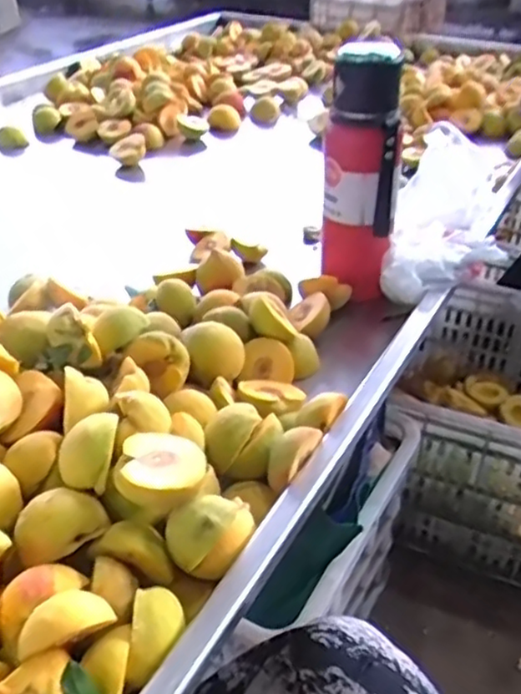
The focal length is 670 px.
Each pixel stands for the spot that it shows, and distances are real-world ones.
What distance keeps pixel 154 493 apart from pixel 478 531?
643mm

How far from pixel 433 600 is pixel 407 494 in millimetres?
149

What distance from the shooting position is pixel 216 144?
52.49 inches

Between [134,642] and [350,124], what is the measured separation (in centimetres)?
55.3

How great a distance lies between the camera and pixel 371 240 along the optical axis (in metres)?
0.758

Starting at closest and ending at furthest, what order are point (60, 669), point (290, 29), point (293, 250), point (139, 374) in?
point (60, 669) < point (139, 374) < point (293, 250) < point (290, 29)

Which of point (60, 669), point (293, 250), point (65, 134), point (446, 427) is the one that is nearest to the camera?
point (60, 669)

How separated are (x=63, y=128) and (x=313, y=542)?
3.318ft

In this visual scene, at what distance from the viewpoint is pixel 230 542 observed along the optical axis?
1.493ft

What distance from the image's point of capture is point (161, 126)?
51.40 inches

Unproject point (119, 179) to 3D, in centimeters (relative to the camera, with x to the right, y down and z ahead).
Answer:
(-25.0, -29.8, 120.3)

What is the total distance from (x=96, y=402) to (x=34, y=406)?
0.181ft

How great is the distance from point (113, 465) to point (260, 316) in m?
0.251

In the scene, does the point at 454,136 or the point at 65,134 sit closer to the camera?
the point at 454,136

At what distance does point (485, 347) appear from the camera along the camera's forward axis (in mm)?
1159

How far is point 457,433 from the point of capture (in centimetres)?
84.8

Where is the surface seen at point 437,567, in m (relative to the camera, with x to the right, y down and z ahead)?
(0.254, 0.318, 0.950)

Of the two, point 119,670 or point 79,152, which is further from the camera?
point 79,152

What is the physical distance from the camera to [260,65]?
1.684m

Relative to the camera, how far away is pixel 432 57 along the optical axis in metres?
1.751

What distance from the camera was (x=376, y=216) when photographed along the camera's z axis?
0.745 metres

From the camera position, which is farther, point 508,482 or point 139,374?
point 508,482

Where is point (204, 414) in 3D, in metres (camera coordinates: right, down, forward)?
(-0.048, 0.058, 0.573)
